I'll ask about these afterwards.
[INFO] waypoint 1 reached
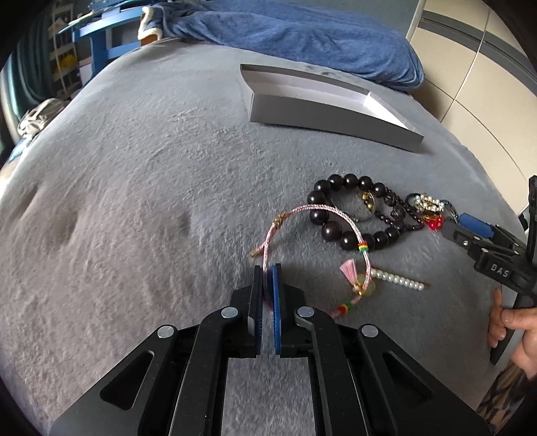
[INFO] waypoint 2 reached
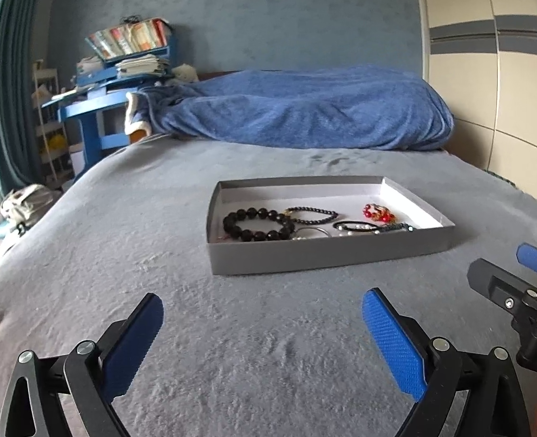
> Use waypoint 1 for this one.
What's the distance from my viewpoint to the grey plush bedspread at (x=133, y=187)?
Approximately 138 mm
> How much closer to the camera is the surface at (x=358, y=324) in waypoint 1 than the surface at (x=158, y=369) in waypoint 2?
30 mm
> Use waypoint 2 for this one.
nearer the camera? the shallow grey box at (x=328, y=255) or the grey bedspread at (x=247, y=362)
The grey bedspread
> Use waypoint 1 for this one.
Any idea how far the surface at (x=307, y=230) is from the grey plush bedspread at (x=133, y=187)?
Approximately 139 mm
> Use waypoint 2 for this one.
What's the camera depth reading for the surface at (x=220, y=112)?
Approximately 899 mm
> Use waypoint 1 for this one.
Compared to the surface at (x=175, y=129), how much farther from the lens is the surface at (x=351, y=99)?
Approximately 176 mm
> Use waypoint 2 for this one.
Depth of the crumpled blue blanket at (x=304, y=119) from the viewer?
Approximately 880 mm
